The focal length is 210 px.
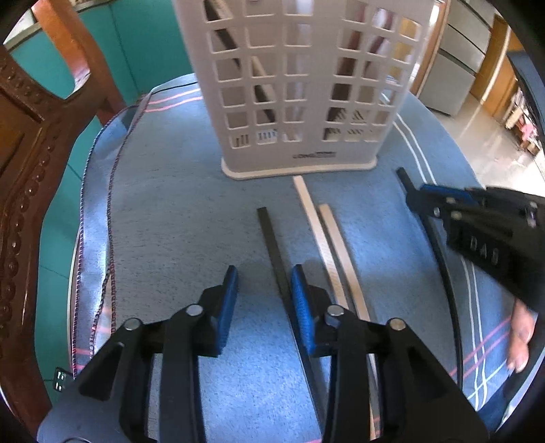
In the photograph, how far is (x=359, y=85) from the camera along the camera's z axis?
94 mm

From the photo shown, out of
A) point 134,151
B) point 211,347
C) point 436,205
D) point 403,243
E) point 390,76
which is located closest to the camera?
point 211,347

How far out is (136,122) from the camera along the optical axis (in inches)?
7.22

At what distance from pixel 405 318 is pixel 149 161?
9.40 inches

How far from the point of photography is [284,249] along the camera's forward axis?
0.442 ft

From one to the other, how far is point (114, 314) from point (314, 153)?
186mm

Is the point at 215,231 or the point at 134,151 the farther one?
the point at 134,151

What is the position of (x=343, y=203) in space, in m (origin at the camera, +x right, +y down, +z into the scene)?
(0.060, -0.012, 0.149)

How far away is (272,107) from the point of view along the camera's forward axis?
0.110 meters

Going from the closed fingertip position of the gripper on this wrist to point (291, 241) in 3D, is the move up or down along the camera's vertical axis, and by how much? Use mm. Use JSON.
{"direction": "up", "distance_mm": 20}

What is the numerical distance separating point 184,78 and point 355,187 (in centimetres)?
24.8

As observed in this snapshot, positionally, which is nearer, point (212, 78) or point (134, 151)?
point (212, 78)

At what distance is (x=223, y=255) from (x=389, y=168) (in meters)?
0.160

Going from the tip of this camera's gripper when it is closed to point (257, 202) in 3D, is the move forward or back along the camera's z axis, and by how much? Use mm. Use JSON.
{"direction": "forward", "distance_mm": 21}

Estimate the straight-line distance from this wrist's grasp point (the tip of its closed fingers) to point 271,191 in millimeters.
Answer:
62

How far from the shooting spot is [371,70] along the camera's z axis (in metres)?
0.085

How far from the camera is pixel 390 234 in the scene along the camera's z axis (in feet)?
0.442

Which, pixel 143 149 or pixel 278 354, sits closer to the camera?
pixel 278 354

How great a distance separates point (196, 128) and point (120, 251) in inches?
5.21

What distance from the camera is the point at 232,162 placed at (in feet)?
0.497

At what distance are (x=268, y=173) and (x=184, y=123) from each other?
0.108 m

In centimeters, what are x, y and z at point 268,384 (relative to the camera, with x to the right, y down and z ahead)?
(0.3, 9.6, 9.5)

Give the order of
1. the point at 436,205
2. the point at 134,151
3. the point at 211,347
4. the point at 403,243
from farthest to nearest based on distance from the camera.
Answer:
the point at 134,151 > the point at 403,243 > the point at 436,205 > the point at 211,347

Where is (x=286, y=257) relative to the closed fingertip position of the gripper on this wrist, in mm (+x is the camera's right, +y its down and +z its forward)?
(15, -10, 2)

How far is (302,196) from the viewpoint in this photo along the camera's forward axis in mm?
153

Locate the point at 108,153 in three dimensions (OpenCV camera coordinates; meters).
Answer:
(-0.173, -0.074, 0.177)

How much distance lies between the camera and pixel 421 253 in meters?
0.126
